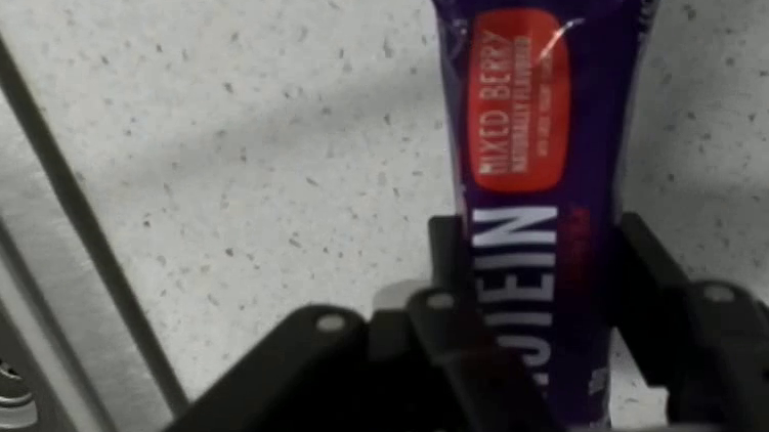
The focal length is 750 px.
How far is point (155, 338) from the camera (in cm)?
25.5
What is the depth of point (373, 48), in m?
0.208
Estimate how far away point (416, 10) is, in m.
0.203
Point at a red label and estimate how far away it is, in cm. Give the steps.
Position in the image: (518, 101)
Edge pixels: (518, 8), (518, 192)
Apparent size = 192 - 8 = 184 px
Actual size: about 3.5 cm
Depth = focal length * actual size / apparent size = 750 * 3.5 / 184 = 14.3 cm
